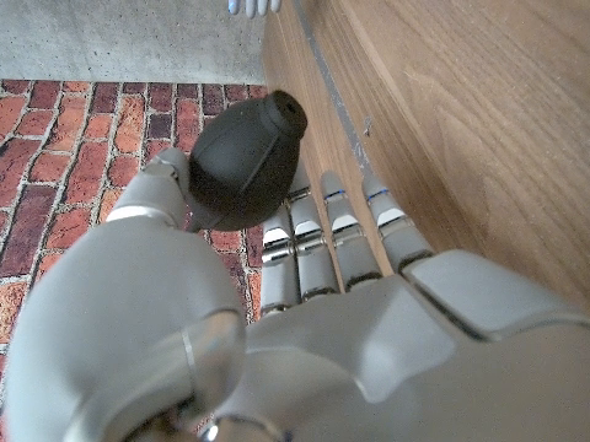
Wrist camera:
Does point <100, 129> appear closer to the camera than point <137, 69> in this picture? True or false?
True.
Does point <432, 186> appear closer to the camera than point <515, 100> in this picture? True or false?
False.
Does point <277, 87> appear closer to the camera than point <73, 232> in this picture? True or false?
False.
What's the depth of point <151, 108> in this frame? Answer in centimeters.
70.9 centimeters.
